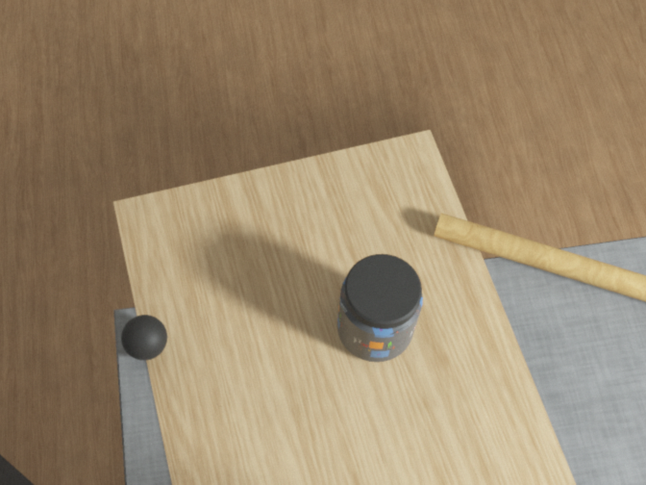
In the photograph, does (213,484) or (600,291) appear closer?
(213,484)

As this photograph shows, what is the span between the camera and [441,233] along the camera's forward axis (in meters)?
0.91

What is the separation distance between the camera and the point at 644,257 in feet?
3.03

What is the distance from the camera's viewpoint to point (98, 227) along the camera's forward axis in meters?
1.96

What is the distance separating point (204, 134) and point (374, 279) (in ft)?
4.45

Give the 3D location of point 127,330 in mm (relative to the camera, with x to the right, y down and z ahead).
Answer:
(-180, 81, 827)

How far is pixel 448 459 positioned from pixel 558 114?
58.28 inches

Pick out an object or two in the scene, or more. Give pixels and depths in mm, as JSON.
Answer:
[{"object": "jar", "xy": [379, 307], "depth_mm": 784}, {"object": "ball", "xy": [144, 337], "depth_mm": 822}]

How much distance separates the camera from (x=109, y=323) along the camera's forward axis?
1.86 meters

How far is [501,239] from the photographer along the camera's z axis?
2.945 ft

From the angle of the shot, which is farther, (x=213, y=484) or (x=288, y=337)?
(x=288, y=337)

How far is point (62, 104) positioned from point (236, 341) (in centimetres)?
141.6

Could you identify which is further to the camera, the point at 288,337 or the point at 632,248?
the point at 632,248

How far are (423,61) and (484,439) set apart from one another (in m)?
1.51

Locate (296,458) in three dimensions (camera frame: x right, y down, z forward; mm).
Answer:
(-24, 196, 816)

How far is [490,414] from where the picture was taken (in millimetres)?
840

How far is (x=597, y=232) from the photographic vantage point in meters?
1.99

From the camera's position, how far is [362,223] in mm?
930
